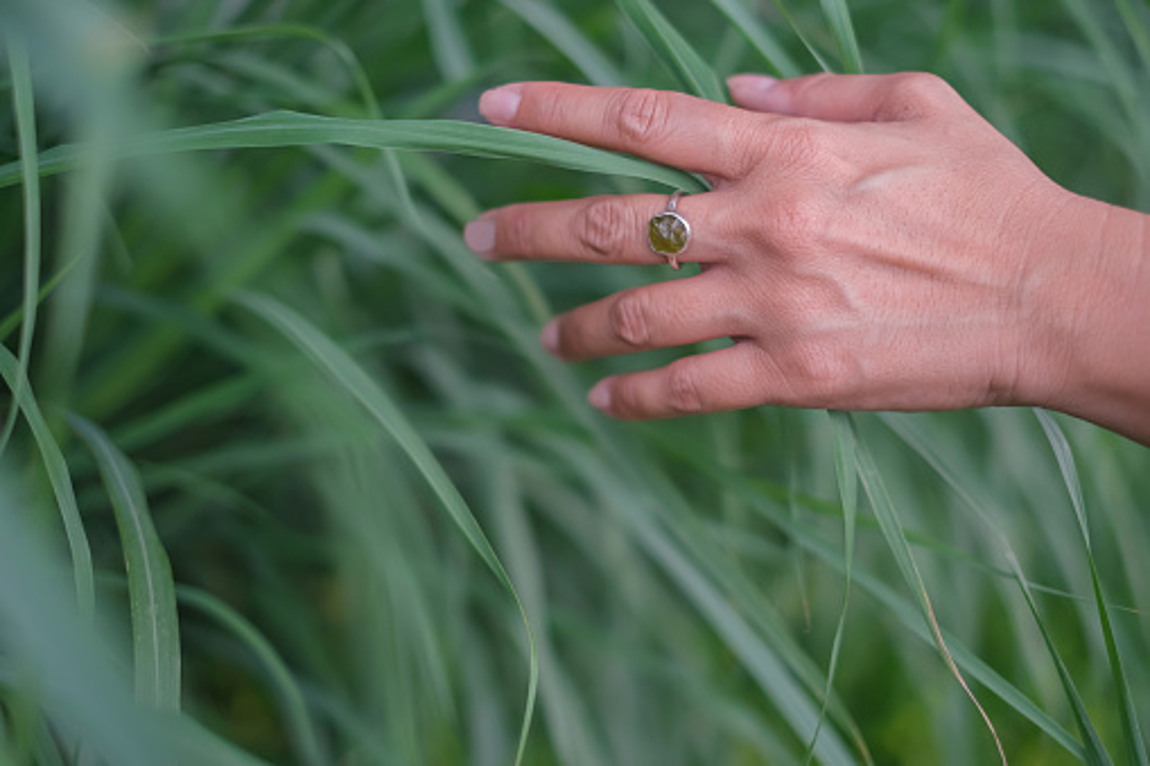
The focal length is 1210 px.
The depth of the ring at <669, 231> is 31.3 cm.
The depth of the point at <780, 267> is 31.1 cm.
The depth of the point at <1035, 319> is 31.1 cm.
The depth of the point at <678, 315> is 32.0 cm.
